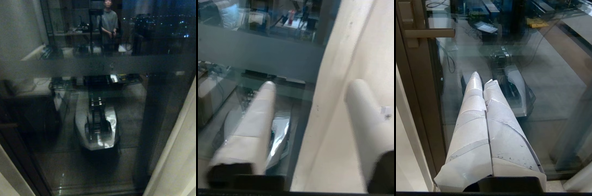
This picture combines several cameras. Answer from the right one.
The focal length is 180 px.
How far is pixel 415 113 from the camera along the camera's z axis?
591 millimetres

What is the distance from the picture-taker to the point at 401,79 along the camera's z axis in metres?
0.485

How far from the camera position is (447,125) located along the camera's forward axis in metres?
0.703

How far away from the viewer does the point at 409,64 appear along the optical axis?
46.6cm

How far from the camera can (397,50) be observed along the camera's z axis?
427mm

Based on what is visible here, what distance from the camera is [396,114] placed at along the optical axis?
45.5cm

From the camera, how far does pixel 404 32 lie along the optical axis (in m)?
0.408
